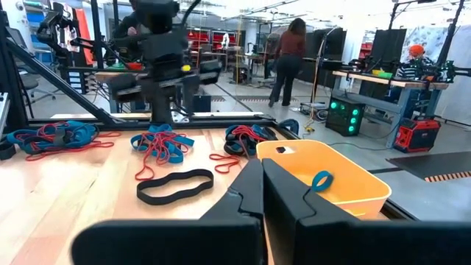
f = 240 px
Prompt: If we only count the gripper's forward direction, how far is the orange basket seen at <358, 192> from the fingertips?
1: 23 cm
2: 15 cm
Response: 1

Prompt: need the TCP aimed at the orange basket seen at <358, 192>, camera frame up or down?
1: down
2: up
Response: 1

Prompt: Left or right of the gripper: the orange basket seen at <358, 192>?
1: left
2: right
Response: 2

